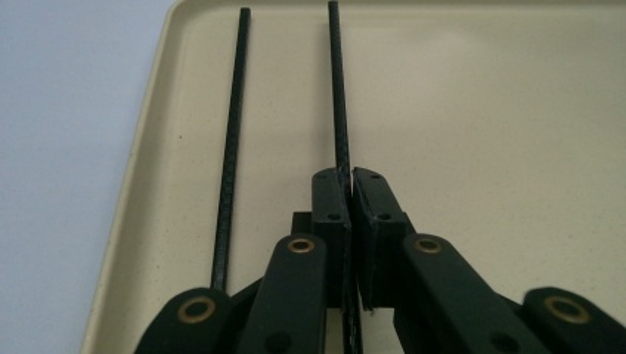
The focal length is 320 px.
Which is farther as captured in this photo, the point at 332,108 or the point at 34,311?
the point at 332,108

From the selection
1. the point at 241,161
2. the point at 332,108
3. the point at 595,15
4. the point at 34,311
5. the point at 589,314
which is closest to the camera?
the point at 589,314

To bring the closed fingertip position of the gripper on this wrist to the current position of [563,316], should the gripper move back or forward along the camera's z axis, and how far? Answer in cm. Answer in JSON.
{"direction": "back", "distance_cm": 6.2}

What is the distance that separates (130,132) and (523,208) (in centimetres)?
17.2

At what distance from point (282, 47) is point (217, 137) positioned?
77 millimetres

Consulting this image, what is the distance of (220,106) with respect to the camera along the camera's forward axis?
0.501 feet

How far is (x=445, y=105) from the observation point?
166 millimetres

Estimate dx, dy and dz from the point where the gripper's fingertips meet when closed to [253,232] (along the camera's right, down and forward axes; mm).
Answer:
(-31, 12, 2)

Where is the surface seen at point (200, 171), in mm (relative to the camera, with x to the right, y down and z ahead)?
(-46, -2, 129)

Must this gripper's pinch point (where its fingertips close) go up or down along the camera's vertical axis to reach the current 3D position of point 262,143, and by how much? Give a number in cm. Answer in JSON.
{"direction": "up", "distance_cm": 2.2}

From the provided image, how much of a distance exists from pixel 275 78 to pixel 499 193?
120mm

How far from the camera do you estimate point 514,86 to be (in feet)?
0.59

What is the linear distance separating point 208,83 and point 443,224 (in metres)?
0.13

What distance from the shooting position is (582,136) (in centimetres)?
15.9

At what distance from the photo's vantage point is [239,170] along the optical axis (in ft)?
0.43

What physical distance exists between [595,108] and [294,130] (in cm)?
16.5

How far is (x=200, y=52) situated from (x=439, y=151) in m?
0.14

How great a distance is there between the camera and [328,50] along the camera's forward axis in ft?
0.61

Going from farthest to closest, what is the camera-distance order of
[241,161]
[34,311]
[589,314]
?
[241,161], [34,311], [589,314]

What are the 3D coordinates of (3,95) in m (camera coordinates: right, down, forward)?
(-0.147, -0.039, 0.151)

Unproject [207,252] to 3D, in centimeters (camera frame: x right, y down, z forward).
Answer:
(-3.7, 2.6, 11.1)

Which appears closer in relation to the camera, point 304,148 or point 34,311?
point 34,311

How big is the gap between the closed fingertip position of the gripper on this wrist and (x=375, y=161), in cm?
3.5

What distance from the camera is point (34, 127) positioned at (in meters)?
0.14

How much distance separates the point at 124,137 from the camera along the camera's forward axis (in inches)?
5.55

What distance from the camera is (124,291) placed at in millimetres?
101

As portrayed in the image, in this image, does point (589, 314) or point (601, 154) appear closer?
point (589, 314)
